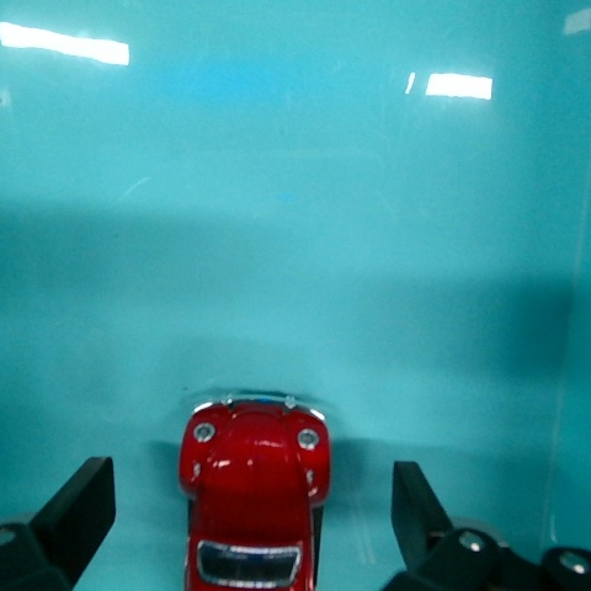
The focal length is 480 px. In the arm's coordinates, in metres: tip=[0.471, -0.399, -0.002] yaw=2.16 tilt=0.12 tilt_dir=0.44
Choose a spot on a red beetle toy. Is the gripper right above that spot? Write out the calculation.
Red beetle toy: at (253, 486)
Going straight down, the gripper lands at: (257, 470)
Offset right in the image ≈ 0.002 m
Offset up in the image ≈ 0.010 m (measured parallel to the ground, though from here the point appears below the landing spot)
Image right, in the arm's axes = (cos(yaw), sin(yaw)) = (cos(2.16), sin(2.16)) = (-0.556, 0.831)
Image up, in the arm's axes = (-sin(yaw), cos(yaw)) = (-0.831, -0.556)
Move = offset right * image right + offset up * image up = 0.002 * (-0.556, 0.831) + 0.010 * (-0.831, -0.556) = (-0.009, -0.004) m
New position = tip + move = (0.471, -0.399) + (-0.009, -0.004) = (0.462, -0.403) m
Length of the move = sqrt((-0.009)^2 + (-0.004)^2) = 0.010 m
Lined up (within 0.02 m)? 0.010 < 0.02, so yes
